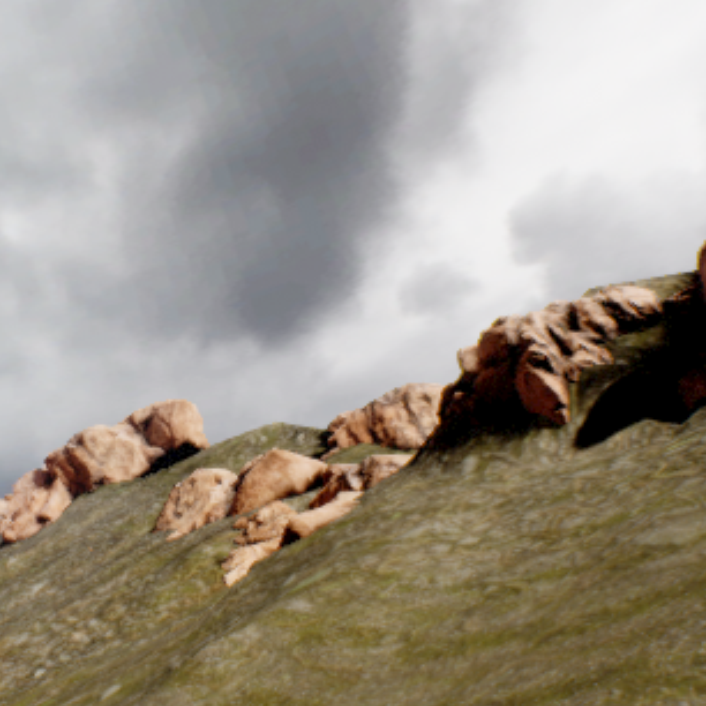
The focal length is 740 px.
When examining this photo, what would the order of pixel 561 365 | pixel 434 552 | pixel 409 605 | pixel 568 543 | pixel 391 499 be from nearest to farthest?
pixel 409 605 → pixel 568 543 → pixel 434 552 → pixel 391 499 → pixel 561 365

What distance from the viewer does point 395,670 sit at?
14.5 metres

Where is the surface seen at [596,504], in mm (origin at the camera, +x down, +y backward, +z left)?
(4202, -21973, -6298)

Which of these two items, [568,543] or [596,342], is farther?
[596,342]

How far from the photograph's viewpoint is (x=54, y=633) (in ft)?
158

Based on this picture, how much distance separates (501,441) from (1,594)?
208 feet

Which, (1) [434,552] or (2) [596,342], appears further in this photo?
(2) [596,342]

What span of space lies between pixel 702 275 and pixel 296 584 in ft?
66.5

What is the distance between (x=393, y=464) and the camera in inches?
2185

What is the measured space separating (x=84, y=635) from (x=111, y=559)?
83.4 ft

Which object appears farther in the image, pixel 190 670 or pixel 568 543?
pixel 568 543

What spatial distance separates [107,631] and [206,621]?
21.7 metres

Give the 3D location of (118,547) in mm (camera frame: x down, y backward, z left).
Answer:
(20986, -74797, 25190)

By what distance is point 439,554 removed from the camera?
2165cm

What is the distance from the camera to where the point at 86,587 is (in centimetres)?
6097

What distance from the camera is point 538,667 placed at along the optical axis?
11836mm

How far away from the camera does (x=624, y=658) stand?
34.1ft

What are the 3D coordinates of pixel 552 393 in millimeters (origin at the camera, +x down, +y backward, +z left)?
(1701, -31556, -7430)

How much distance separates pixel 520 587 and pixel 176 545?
50204 millimetres

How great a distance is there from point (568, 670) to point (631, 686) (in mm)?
2099

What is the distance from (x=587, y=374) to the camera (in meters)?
32.7

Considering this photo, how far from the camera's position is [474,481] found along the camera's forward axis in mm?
29553

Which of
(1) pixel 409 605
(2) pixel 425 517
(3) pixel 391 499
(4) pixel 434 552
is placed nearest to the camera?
(1) pixel 409 605
